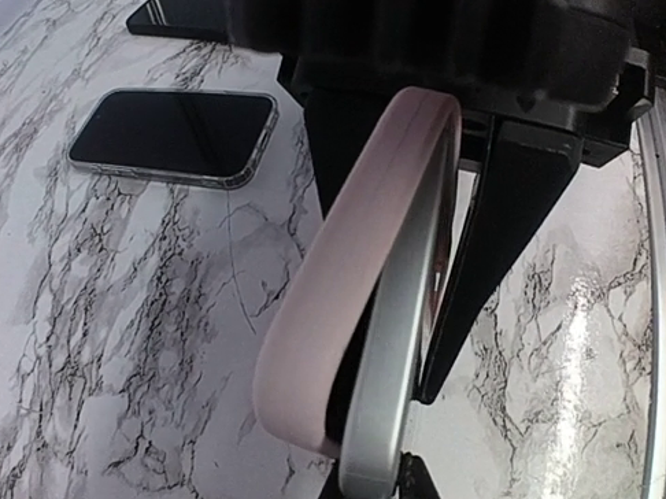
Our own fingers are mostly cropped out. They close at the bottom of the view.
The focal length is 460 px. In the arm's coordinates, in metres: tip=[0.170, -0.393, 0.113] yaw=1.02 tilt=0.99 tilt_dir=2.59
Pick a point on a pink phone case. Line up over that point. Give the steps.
Pink phone case: at (333, 283)
Spot straight below the gripper: (378, 477)
Offset right in the picture: about -0.005 m
Offset up in the picture: about 0.025 m
Picture right, in the arm's axes = (cos(yaw), sin(yaw)) = (cos(1.02), sin(1.02)) = (0.523, 0.852)
Picture up, in the arm's axes = (-sin(yaw), cos(yaw)) = (-0.852, 0.523)
Move = offset right * picture right + offset up * picture up = -0.005 * (0.523, 0.852) + 0.025 * (-0.852, 0.523) = (-0.024, 0.009) m
Goal = tip + move = (0.170, -0.393) + (-0.024, 0.009) = (0.146, -0.384) m
Length of the move = sqrt((-0.024)^2 + 0.009^2) = 0.026 m
Lined up before moving (within 0.02 m)? 0.026 >= 0.02, so no
